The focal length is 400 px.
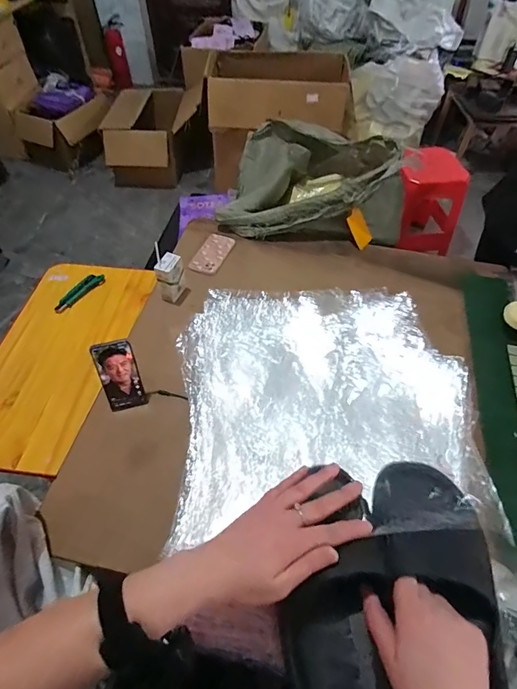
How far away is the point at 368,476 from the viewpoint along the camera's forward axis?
50.9 centimetres

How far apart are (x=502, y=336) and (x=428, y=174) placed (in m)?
1.156

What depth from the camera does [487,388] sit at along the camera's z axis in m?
0.942

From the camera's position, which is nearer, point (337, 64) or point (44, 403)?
point (44, 403)

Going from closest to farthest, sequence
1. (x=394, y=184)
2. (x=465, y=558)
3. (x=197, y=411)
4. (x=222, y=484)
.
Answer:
(x=465, y=558), (x=222, y=484), (x=197, y=411), (x=394, y=184)

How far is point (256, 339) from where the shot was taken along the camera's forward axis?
625 mm

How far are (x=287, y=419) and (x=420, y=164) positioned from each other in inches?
68.38

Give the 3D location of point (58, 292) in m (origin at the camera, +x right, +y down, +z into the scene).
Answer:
(-0.531, -0.138, 1.071)

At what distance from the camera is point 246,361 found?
1.981ft

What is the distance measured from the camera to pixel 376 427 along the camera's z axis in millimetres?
548

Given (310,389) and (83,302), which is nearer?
(310,389)

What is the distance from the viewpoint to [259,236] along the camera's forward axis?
48.49 inches

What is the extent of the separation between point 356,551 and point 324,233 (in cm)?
100.0

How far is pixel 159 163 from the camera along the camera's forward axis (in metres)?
2.437

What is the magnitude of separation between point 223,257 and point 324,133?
2.149ft

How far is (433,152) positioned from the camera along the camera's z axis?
1839 mm

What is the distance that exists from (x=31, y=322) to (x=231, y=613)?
0.888 metres

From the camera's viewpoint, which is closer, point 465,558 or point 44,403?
point 465,558

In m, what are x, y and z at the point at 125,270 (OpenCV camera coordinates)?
(-0.387, -0.215, 1.176)

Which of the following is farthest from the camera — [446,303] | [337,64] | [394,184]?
[337,64]

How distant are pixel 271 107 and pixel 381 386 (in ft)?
6.785

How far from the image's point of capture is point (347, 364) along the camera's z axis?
590mm

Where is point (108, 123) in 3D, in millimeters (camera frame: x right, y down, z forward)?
(-902, -1329, 2430)
